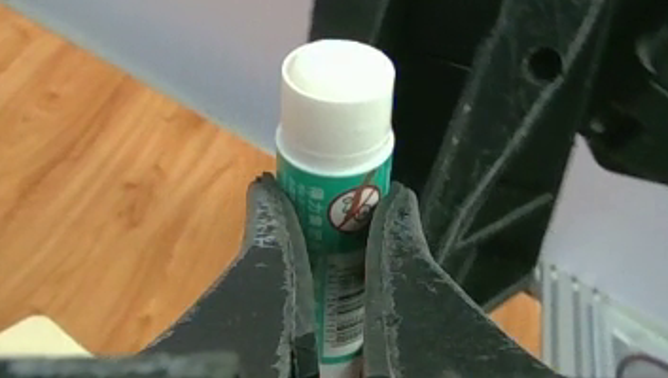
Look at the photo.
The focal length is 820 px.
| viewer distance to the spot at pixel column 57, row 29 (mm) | 914 |
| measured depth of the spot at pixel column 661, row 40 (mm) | 282 |
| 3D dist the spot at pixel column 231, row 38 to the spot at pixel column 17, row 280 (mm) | 366 |
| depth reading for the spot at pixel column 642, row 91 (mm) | 287 |
